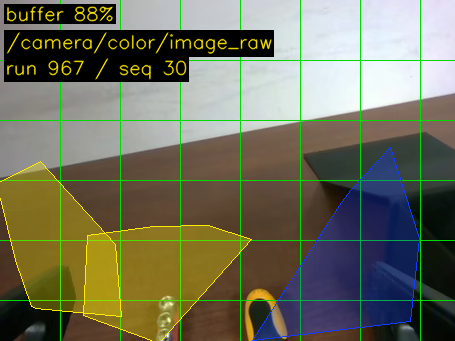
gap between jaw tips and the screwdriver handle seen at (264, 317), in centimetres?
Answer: 16.4
